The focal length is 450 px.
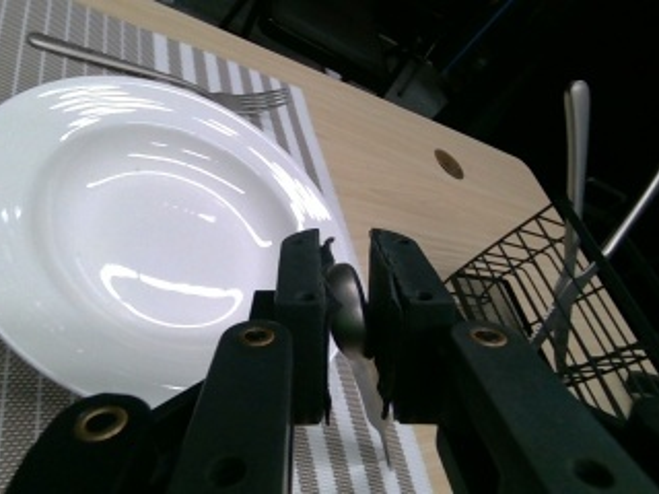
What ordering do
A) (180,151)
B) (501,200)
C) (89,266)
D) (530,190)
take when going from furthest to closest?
1. (530,190)
2. (501,200)
3. (180,151)
4. (89,266)

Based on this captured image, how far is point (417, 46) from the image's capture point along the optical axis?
2357 mm

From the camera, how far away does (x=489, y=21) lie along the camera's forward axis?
2.351 meters

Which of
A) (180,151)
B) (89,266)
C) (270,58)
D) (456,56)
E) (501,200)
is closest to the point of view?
(89,266)

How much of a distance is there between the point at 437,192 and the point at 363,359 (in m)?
0.434

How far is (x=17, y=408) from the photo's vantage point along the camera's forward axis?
0.574ft

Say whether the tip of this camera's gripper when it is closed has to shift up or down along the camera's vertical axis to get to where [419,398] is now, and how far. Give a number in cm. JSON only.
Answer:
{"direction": "down", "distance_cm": 2.0}

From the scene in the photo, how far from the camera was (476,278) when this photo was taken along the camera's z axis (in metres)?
0.418

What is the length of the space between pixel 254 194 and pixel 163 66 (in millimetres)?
144

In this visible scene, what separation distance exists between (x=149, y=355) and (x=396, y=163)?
353 mm

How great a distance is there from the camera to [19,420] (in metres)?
0.173

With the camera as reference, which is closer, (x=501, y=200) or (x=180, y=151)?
(x=180, y=151)

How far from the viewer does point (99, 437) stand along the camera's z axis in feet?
0.173

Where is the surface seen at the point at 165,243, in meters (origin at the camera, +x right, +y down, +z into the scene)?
(-0.095, -0.002, 0.255)

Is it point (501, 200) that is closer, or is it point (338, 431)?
point (338, 431)

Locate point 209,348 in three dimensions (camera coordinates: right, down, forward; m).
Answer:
(-0.062, 0.052, 0.226)

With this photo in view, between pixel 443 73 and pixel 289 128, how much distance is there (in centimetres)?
244.0

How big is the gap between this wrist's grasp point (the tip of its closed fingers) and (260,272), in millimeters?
174

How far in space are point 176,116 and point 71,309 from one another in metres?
0.144

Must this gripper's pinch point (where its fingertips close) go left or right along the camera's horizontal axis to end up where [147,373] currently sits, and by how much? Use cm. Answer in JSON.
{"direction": "left", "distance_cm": 8.2}

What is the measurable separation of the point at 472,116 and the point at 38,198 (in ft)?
5.565

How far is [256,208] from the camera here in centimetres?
30.0

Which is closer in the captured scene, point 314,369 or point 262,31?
point 314,369

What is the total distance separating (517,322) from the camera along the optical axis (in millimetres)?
433

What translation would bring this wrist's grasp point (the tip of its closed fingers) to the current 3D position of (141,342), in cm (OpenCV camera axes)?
(-9.3, 3.7, 9.1)

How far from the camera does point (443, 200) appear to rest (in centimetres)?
49.9

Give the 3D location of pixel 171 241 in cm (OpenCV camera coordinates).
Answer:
(-9.3, -0.3, 25.8)
